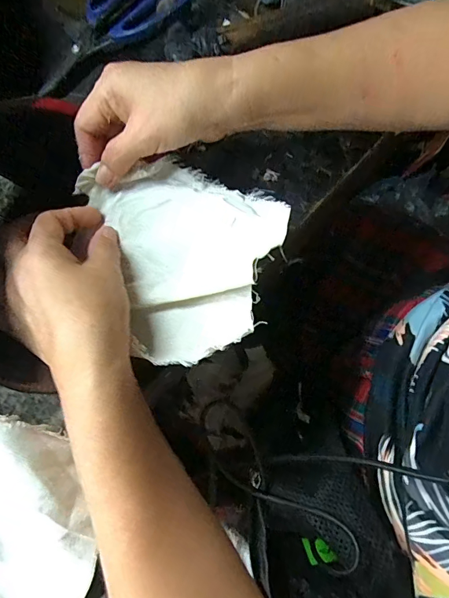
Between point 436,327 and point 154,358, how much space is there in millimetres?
232

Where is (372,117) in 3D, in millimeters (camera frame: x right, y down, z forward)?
(106, -130, 283)

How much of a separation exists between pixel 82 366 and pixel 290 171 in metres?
0.226

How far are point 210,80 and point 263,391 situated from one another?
1.108 feet

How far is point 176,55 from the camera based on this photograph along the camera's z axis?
0.336m

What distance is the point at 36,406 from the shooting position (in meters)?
0.276

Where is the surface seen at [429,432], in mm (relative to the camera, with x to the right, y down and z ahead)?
(135, 88, 259)

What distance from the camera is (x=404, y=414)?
298mm

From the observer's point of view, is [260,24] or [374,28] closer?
[374,28]

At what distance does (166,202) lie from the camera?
0.294m

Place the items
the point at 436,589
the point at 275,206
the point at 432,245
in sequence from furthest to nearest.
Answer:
the point at 432,245, the point at 275,206, the point at 436,589

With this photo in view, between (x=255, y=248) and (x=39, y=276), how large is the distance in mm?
134

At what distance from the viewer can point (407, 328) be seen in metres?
0.341

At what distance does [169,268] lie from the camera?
0.278m

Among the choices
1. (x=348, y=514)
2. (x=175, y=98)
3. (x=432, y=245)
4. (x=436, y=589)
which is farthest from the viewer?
(x=432, y=245)

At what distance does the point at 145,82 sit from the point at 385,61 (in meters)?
0.152

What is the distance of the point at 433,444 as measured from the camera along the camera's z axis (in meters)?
0.253

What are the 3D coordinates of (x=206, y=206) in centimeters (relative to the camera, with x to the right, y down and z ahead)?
(-1.3, -6.8, 28.9)

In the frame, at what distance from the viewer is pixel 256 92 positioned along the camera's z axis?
0.252 m

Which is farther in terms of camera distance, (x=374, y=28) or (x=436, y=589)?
(x=374, y=28)

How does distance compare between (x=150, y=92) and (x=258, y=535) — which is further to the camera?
(x=258, y=535)

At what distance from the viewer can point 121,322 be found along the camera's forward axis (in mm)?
229

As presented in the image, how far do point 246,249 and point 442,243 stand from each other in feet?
1.034
